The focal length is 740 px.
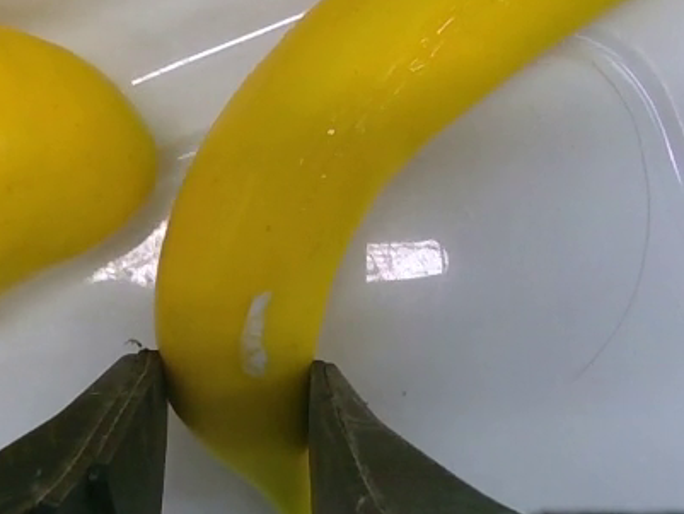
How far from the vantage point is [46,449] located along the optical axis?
90mm

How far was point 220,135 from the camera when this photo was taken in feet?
0.417

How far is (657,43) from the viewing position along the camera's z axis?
162 millimetres

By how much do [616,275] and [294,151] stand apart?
0.078 m

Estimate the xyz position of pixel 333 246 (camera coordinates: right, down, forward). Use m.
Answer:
(-0.002, -0.002, 0.132)

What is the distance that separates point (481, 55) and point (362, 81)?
0.069 feet

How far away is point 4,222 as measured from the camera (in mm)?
117

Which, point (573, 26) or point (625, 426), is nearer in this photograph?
point (573, 26)

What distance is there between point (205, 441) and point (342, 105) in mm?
67

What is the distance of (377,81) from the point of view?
124mm

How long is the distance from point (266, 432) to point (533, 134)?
0.268 feet

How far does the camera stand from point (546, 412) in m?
0.161

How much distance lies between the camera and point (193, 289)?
126 mm

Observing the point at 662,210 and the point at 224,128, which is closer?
the point at 224,128

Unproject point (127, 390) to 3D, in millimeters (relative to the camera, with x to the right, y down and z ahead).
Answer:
(-35, 22, 117)

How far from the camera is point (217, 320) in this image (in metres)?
0.126

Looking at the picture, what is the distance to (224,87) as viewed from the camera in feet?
0.500

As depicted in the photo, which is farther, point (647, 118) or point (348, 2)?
point (647, 118)

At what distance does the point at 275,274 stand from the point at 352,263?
1.35 inches

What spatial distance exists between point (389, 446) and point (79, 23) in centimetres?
10.1

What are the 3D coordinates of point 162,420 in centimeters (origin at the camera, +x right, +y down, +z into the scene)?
(-3.5, 3.1, 13.9)
